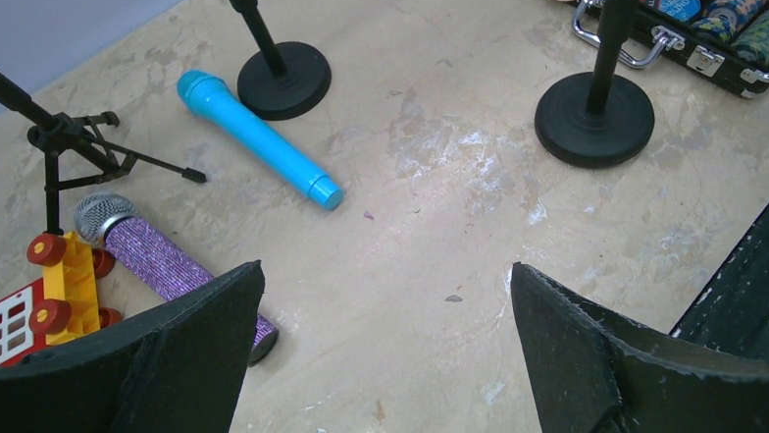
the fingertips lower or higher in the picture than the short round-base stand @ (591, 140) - Lower.
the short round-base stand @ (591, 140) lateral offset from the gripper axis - Right: 7.1 in.
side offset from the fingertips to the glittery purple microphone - Left: 10.5 in.
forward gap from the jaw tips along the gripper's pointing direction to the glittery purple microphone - 6.3 in.
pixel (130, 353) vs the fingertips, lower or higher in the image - Lower.
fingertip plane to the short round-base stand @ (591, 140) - 8.9 in.
